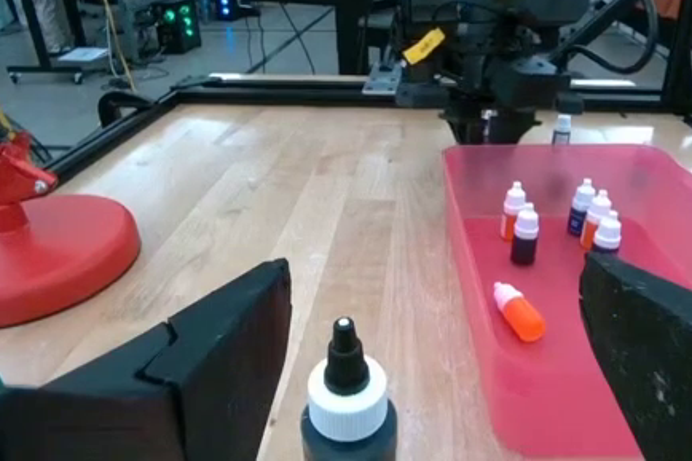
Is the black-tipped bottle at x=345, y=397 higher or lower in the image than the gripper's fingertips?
lower
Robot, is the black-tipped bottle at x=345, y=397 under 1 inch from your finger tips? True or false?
false
